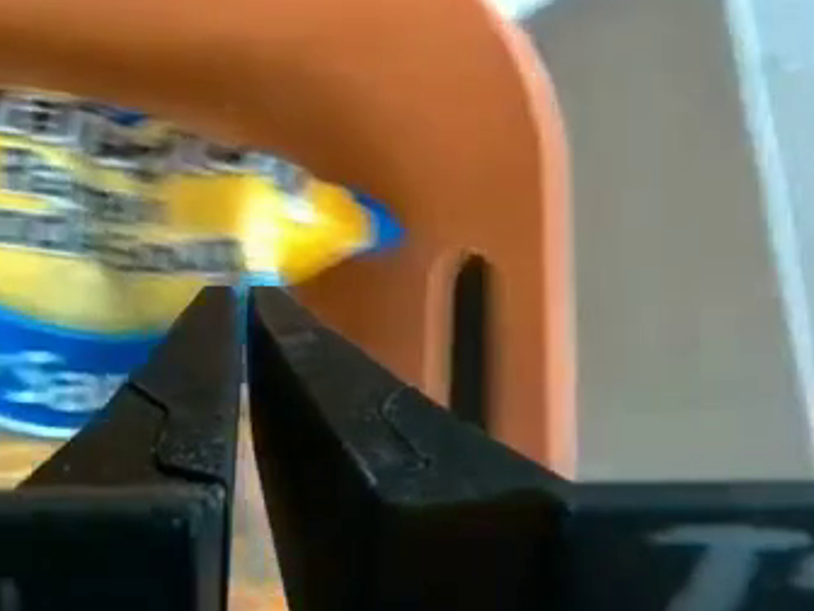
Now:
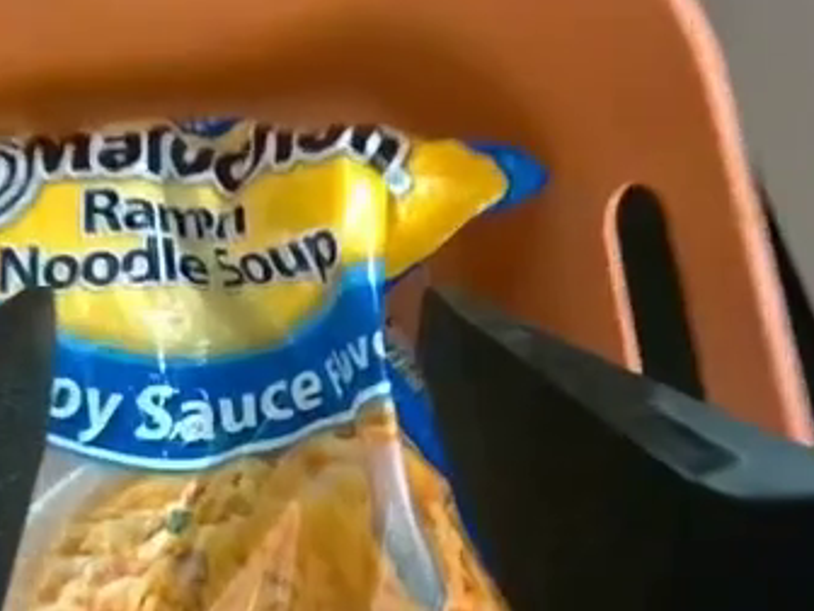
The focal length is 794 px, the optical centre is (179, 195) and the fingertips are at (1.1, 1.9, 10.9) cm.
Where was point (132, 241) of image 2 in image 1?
[39, 205]
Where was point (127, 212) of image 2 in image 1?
[36, 177]
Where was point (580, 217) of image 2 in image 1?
[426, 273]
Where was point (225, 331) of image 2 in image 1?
[118, 311]
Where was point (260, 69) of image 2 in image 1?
[179, 74]
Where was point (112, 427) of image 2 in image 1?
out of view
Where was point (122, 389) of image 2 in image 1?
[3, 349]
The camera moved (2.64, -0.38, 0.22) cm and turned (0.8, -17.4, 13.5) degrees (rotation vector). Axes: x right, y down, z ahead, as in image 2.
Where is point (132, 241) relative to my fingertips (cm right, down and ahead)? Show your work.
Same point in image 1: (39, 205)
Lens distortion: small
Without the rotation = (39, 205) rotated by (-0.8, 17.4, -13.5) degrees = (287, 220)
Disparity in x = 287 - 132 = 155 px
Pixels from centre = 287 - 179 = 108 px
Depth = (focal length × move right - pixels from centre × move ahead) / disparity = (794 × 2.64 - 108 × 0.22) / 155 = (2096.16 - 23.76) / 155 = 2072.4 / 155 = 13.4 cm
Right of the camera = (x - centre x) × depth / focal length = (132 - 179) × 13.4 / 794 = -0.8 cm
Down from the camera = (y - centre y) × depth / focal length = (241 - 195) × 13.4 / 794 = 0.8 cm
Offset = (right, down, depth) - fingertips = (-0.8, 0.8, 13.4) - (1.1, 1.9, 10.9) = (-1.9, -1.1, 2.5) cm
Between the fingers? no
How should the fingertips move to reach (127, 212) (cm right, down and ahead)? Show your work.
Same point in image 1: (36, 177)
Lens distortion: small
Without the rotation = (36, 177) rotated by (-0.8, 17.4, -13.5) degrees = (278, 193)
Disparity in x = 278 - 127 = 151 px
Pixels from centre = 278 - 179 = 99 px
Depth = (focal length × move right - pixels from centre × move ahead) / disparity = (794 × 2.64 - 99 × 0.22) / 151 = (2096.16 - 21.78) / 151 = 2074.38 / 151 = 13.7 cm
Right of the camera = (x - centre x) × depth / focal length = (127 - 179) × 13.7 / 794 = -0.9 cm
Down from the camera = (y - centre y) × depth / focal length = (212 - 195) × 13.7 / 794 = 0.3 cm
Offset = (right, down, depth) - fingertips = (-0.9, 0.3, 13.7) - (1.1, 1.9, 10.9) = (-2.0, -1.6, 2.8) cm
Between the fingers? no
